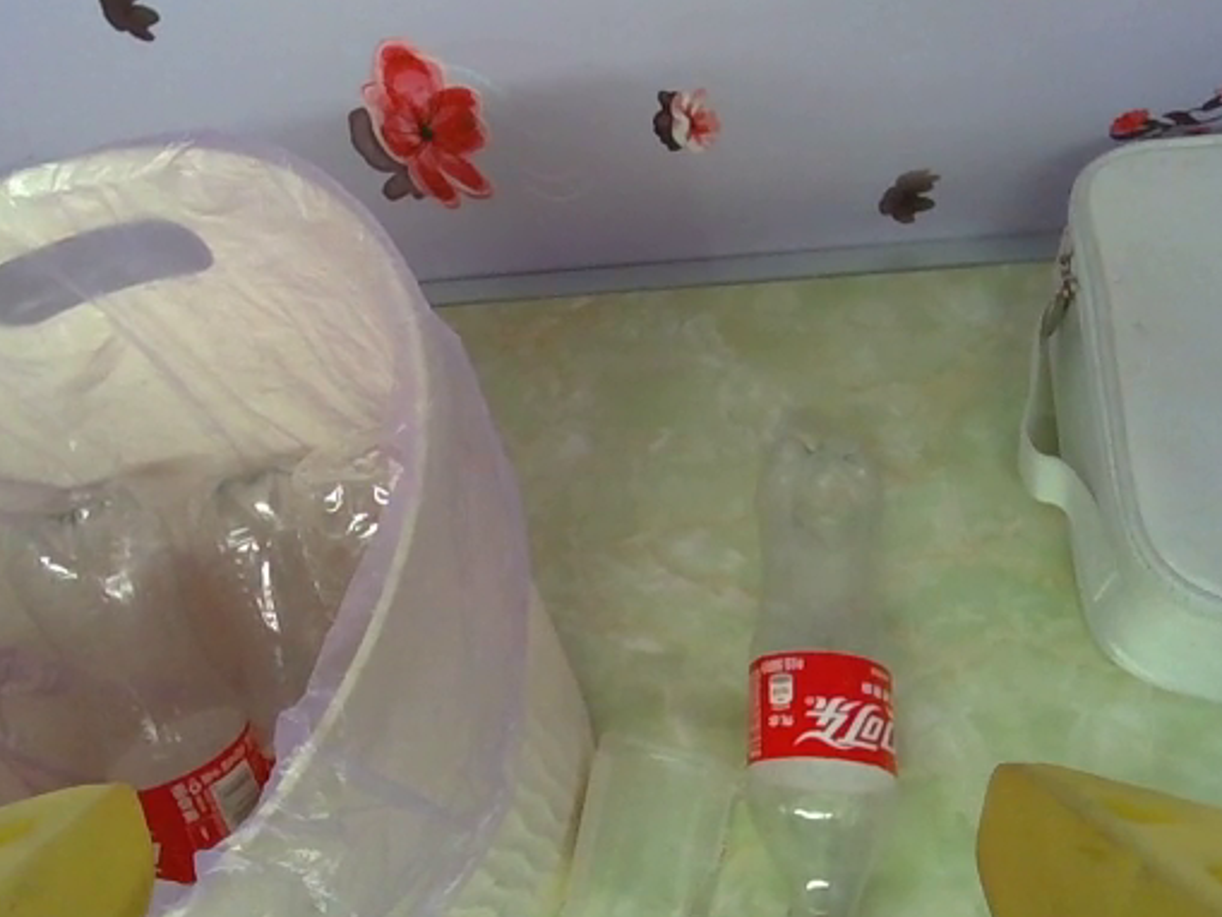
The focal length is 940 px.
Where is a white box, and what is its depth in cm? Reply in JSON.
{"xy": [1165, 418], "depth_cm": 38.1}
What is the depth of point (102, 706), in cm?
40.8
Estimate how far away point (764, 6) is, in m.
0.473
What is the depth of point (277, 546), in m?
0.401
